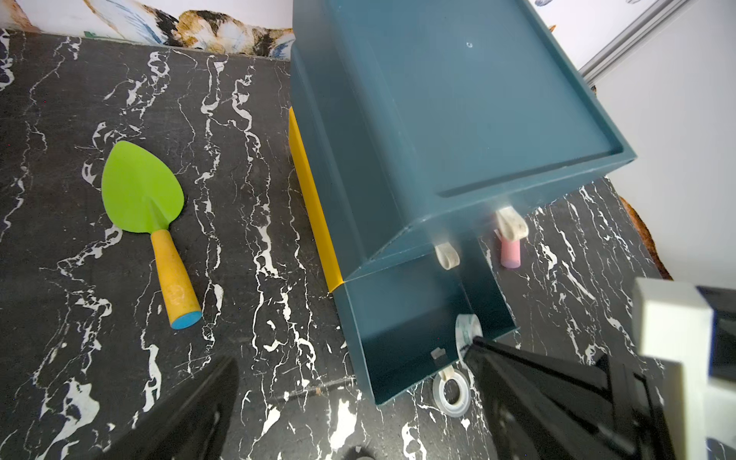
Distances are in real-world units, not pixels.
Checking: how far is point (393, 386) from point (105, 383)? My estimate is 26.4cm.
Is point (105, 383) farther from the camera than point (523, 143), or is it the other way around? Point (105, 383), it's more distant.
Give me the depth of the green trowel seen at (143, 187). The depth is 28.8cm.
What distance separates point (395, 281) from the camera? About 33.2cm from the camera.
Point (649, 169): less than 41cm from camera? No
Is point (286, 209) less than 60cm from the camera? Yes
